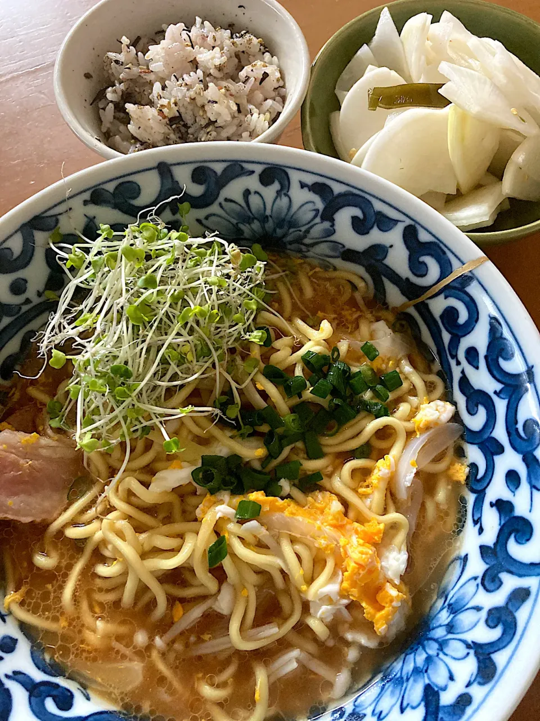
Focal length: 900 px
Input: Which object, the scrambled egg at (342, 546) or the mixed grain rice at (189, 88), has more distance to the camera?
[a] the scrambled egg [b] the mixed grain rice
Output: b
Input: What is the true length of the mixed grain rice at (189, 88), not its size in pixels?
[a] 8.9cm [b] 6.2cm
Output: a
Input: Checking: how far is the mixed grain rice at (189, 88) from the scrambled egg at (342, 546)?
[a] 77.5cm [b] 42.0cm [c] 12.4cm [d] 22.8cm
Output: d
